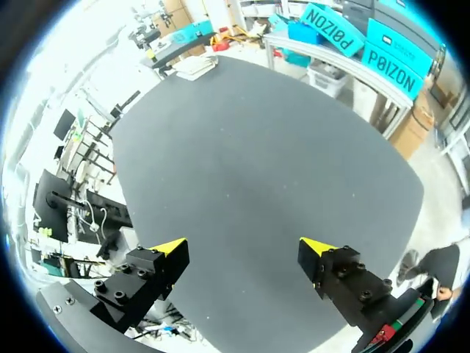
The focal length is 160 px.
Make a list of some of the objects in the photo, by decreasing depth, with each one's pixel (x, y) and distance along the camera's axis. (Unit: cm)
blue plastic bin: [291, 56]; 148.8 cm
white paper stack: [192, 68]; 50.4 cm
gray metal workbench: [242, 161]; 34.8 cm

